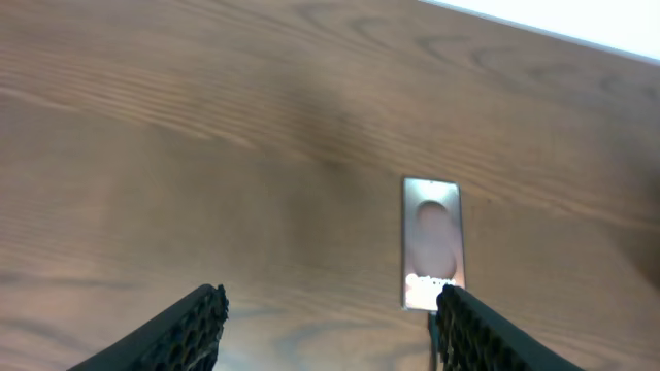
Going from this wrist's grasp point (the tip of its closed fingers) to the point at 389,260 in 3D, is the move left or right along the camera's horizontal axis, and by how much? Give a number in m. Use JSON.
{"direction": "right", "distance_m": 0.068}

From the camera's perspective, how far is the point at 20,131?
37.8cm

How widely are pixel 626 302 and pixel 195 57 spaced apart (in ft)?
2.150

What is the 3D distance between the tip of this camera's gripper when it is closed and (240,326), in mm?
291

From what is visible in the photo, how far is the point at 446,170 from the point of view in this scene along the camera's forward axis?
1.493 ft

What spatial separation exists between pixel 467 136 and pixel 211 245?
14.69 inches

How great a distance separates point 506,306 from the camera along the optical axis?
15.85 inches

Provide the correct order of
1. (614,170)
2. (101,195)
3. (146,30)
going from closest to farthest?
(101,195), (146,30), (614,170)

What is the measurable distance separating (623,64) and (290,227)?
0.665 metres

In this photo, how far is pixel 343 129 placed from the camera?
451 mm

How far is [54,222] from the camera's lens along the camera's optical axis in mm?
351

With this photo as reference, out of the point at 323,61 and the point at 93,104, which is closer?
the point at 93,104

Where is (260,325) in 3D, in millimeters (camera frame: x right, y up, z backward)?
(-76, -146, -351)

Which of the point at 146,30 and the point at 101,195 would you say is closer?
the point at 101,195

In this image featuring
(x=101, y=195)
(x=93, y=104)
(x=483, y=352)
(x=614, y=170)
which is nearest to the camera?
(x=483, y=352)

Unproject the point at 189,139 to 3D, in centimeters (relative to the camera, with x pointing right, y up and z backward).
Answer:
(-17.5, 5.6, -40.8)

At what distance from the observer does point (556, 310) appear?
0.411m

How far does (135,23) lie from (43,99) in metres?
0.153

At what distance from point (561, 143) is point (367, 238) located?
1.147ft

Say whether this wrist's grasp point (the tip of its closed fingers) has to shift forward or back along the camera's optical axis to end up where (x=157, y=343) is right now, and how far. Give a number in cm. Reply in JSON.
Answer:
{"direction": "back", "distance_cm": 3.2}

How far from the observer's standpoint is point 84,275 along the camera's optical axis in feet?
1.110

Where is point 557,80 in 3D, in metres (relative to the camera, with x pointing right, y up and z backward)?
(0.375, 0.175, -0.555)

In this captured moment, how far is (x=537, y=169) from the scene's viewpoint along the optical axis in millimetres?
483

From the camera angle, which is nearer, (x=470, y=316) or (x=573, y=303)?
(x=470, y=316)

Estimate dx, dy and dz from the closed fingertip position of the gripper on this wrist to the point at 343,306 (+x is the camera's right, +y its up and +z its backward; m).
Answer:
(0.013, -0.100, -0.276)

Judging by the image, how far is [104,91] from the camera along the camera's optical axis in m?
0.412

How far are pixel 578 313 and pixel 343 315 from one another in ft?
0.980
